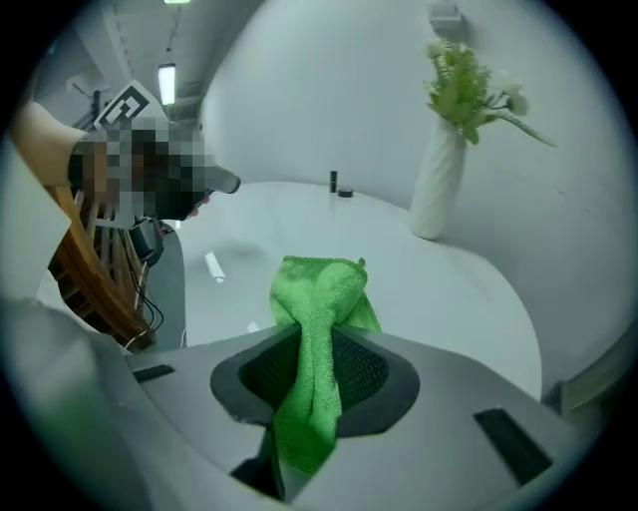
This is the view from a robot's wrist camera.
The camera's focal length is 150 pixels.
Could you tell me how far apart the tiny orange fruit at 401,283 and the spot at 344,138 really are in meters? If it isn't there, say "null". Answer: null
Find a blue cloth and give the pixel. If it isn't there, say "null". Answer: null
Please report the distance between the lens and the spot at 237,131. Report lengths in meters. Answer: 0.978 meters.
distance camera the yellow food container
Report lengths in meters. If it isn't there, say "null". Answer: null
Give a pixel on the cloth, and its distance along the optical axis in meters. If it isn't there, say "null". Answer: 317,298, 0.109 meters
